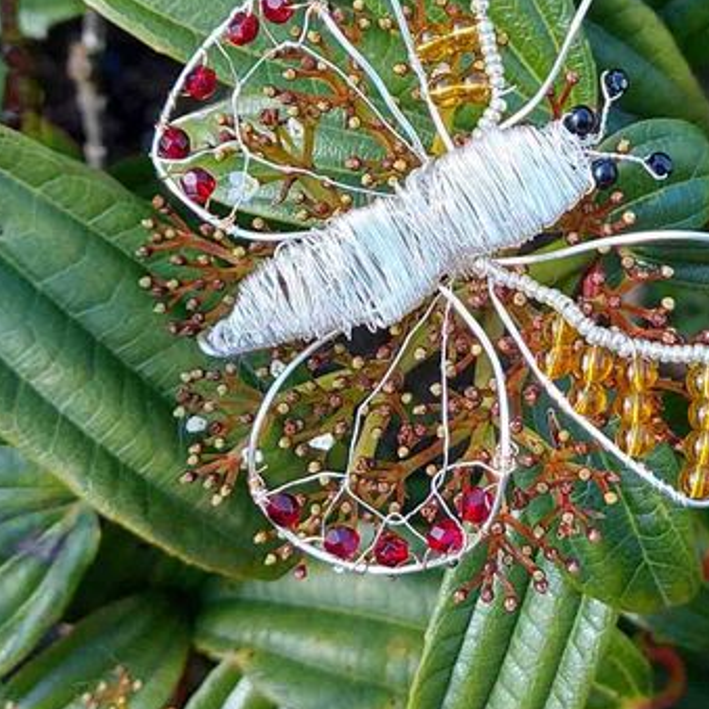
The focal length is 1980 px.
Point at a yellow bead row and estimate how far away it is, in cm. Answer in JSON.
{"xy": [703, 431], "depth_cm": 27.2}
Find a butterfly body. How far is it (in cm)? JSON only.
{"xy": [408, 239], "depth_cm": 26.7}
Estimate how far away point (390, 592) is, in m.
0.339
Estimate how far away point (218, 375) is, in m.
0.295
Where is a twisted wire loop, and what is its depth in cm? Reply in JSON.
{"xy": [373, 438], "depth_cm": 28.5}
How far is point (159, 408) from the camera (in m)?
0.293
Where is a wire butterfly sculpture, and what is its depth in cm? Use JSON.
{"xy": [459, 218], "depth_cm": 26.6}
